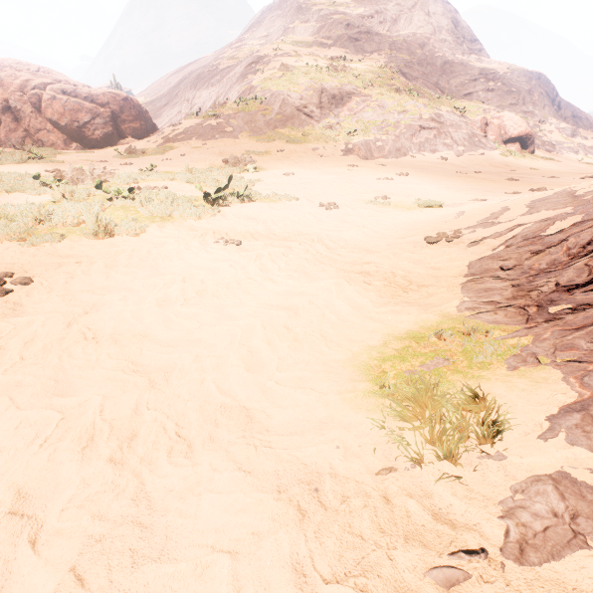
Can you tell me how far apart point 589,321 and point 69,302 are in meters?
4.35

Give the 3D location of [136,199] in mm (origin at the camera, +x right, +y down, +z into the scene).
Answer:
(-3482, -2103, 6878)

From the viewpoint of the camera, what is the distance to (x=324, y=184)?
11264mm

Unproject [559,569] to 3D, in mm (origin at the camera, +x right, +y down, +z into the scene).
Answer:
(790, 822, 962)

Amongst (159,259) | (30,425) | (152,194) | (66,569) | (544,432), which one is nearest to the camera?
(66,569)

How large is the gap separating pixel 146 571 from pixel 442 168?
69.1 feet

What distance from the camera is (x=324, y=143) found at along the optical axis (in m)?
19.1

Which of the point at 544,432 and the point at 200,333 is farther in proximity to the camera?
the point at 200,333

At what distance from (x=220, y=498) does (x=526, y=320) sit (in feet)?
8.00

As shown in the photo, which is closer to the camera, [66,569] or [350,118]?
[66,569]

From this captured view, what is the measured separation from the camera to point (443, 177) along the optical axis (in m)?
14.5

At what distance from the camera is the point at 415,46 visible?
144ft

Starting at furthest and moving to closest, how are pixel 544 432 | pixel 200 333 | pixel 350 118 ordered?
pixel 350 118
pixel 200 333
pixel 544 432

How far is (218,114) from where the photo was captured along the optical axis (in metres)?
20.6

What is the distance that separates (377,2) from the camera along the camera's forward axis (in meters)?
50.4

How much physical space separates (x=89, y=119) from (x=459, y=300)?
77.9ft

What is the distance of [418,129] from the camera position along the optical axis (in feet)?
73.5

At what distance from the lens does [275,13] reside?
58.5 m

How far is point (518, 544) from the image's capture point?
1.05m

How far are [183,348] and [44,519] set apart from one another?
1.36 m

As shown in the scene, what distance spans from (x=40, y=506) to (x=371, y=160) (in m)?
20.9

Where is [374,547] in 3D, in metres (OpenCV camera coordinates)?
(0.28, 0.91, 1.14)

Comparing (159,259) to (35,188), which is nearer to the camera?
(159,259)
